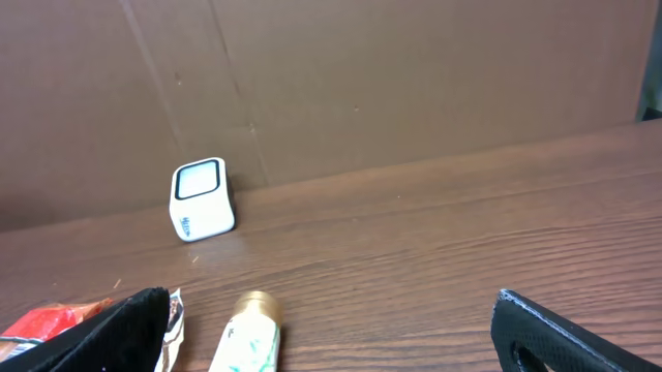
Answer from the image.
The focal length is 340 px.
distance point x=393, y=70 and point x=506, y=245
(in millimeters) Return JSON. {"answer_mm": 338}
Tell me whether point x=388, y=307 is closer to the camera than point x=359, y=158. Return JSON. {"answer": true}
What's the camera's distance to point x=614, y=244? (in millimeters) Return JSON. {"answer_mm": 346}
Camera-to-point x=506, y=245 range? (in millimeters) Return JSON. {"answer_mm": 378}
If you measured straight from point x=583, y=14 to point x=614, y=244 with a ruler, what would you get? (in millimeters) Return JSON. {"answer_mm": 391}
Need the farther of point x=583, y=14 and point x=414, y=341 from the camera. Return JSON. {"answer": "point x=583, y=14"}
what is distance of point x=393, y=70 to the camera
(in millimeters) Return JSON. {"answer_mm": 571}
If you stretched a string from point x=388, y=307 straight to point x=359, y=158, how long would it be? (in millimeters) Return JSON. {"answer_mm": 354}
